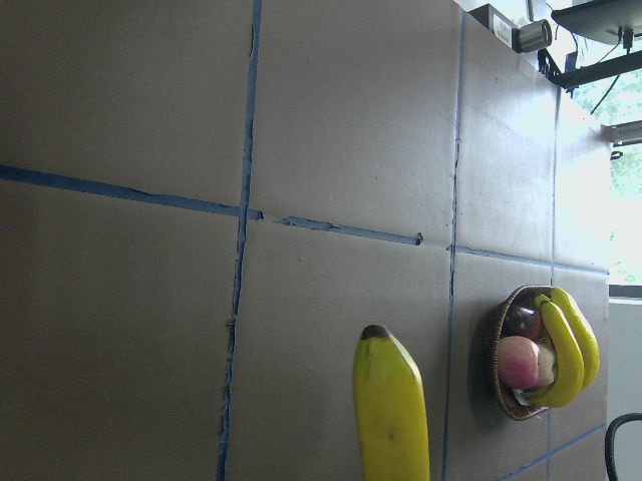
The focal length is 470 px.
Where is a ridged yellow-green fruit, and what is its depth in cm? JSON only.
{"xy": [386, 378], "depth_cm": 21.3}
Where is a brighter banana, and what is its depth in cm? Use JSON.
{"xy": [565, 388], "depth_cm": 79.2}
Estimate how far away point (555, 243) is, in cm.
102.2
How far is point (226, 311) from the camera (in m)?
0.45
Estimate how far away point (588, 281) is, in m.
1.16
